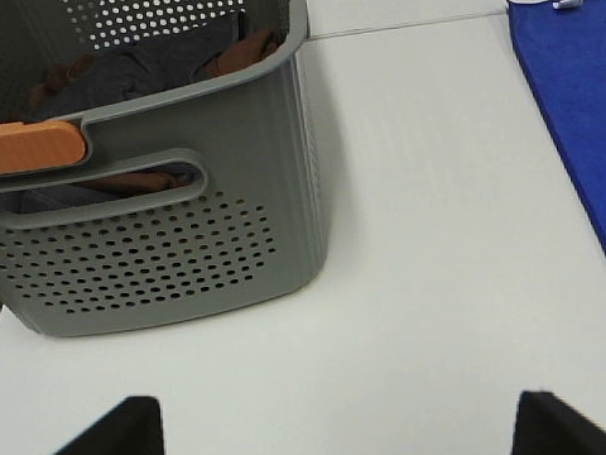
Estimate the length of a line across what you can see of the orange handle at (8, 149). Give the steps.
Actual span: about 2.5 cm
Endpoints: (6, 124), (11, 173)
Span in pixels = sqrt((11 - 6)^2 + (173 - 124)^2) = 49 px
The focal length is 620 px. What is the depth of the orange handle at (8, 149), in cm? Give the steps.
Depth = focal length * actual span / span in pixels = 620 * 2.5 / 49 = 31.6 cm
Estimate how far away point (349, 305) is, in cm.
45.3
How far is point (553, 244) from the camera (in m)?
0.470
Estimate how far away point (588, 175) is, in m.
0.511
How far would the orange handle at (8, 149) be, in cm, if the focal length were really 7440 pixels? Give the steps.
Depth = focal length * actual span / span in pixels = 7440 * 2.5 / 49 = 379.6 cm
